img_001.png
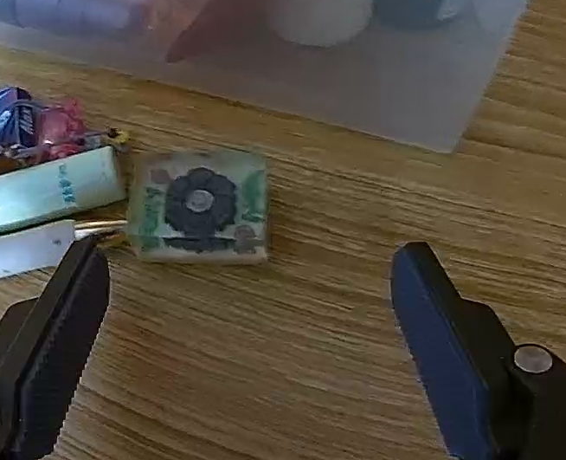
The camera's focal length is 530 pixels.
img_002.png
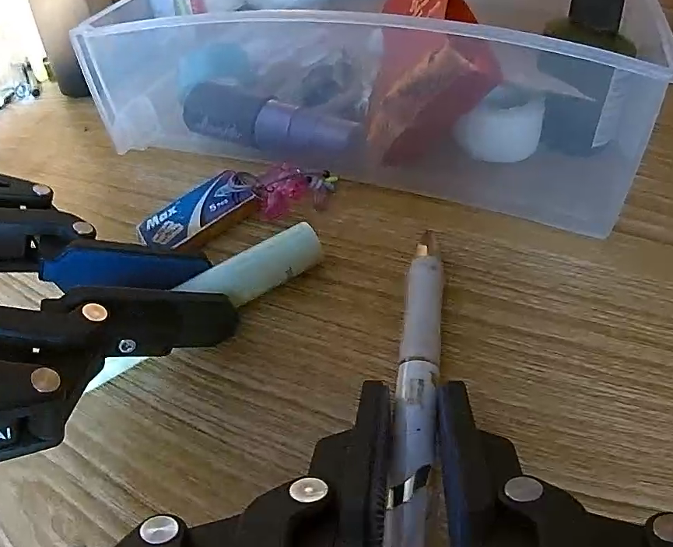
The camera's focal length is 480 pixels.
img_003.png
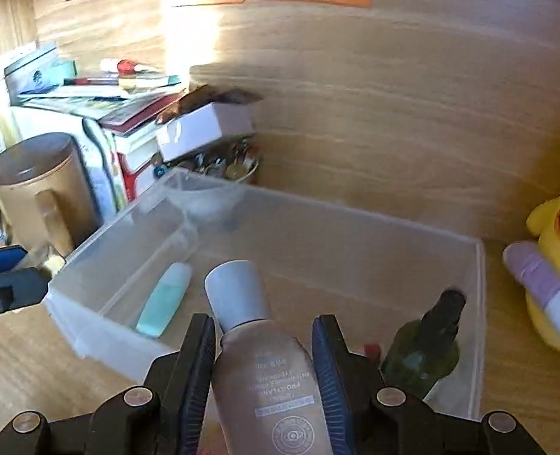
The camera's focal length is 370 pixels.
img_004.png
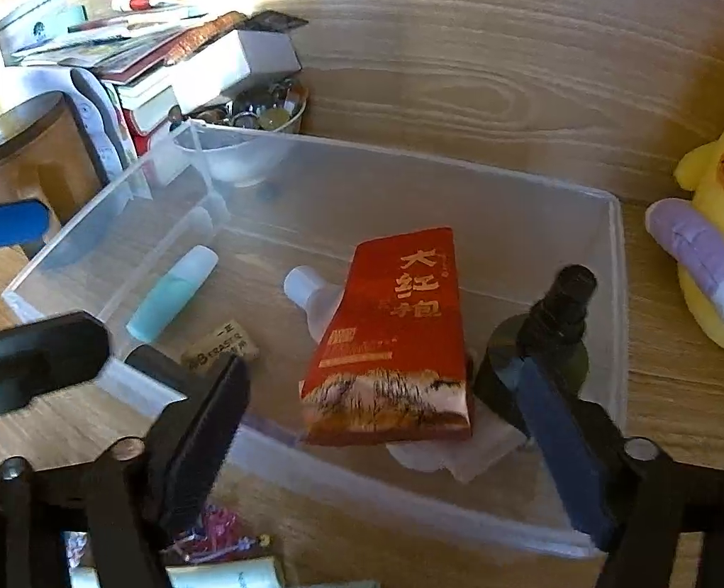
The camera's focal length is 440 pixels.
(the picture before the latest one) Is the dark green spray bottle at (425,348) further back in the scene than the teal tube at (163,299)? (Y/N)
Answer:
N
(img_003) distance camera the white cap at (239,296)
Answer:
The camera is 12.4 centimeters from the white cap at (239,296).
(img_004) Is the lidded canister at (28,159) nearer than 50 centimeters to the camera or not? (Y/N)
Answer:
Y
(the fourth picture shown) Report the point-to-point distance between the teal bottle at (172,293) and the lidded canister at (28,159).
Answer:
They're about 13.8 centimeters apart.
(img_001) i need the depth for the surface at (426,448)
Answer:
Depth: 11.7 centimeters.
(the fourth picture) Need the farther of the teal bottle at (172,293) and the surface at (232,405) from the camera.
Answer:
I think the teal bottle at (172,293).
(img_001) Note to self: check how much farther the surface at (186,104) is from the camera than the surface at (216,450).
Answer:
Something like 4.6 centimeters.
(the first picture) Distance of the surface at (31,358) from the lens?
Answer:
It's about 7.7 centimeters away.
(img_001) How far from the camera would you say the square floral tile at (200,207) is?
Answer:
About 13.2 centimeters from the camera.
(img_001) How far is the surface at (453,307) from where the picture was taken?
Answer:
That's 9.2 centimeters.
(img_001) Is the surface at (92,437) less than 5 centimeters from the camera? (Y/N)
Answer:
N
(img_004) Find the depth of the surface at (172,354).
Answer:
Depth: 22.9 centimeters.
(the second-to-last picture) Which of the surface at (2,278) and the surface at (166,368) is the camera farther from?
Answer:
The surface at (2,278) is further away.
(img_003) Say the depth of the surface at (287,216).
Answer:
The surface at (287,216) sits about 29.0 centimeters away.
